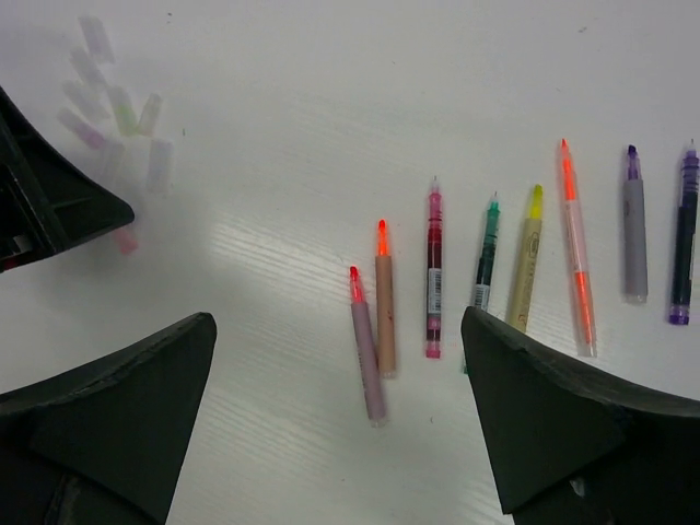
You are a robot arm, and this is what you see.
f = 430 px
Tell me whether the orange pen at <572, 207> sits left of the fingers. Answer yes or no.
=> No
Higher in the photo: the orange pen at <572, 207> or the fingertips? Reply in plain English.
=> The orange pen at <572, 207> is higher in the photo.
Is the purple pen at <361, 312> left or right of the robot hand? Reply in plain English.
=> Right, I think.
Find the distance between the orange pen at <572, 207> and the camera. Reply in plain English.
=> The depth is 282 mm.
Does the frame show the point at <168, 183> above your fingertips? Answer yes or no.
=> Yes.
